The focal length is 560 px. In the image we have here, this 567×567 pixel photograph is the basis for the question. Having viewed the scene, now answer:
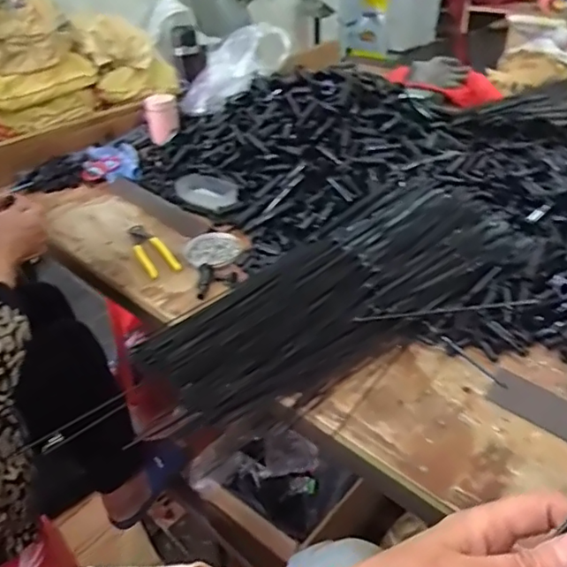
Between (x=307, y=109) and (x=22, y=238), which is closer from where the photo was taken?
(x=22, y=238)

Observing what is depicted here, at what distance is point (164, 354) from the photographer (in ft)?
2.166

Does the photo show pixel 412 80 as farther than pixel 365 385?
Yes

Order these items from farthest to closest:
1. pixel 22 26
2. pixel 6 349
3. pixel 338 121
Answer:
pixel 22 26
pixel 338 121
pixel 6 349

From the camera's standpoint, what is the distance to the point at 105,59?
215.5 centimetres

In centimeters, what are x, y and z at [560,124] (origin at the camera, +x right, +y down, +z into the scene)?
(52.6, -30.3, 106.2)

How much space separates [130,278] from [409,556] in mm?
682

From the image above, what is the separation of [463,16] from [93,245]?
2.036 metres

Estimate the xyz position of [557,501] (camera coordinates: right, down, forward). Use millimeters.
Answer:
(137, 109, 280)

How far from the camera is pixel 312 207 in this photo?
952mm

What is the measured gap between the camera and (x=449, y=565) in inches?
10.27

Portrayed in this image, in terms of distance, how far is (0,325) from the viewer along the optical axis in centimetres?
73.4

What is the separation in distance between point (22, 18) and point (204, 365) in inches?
69.90

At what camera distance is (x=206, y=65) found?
128.2 centimetres

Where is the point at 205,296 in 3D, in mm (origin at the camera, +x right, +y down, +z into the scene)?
(-112, 18, 800)

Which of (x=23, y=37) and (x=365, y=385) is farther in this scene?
(x=23, y=37)

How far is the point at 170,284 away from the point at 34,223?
0.227m

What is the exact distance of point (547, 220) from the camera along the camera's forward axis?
30.78 inches

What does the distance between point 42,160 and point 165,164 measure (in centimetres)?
26.6

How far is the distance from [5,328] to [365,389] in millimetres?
473

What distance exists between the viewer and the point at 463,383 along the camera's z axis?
65.2cm

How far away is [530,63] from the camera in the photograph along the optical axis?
82.43 inches

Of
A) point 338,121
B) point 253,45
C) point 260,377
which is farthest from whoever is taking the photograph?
point 253,45
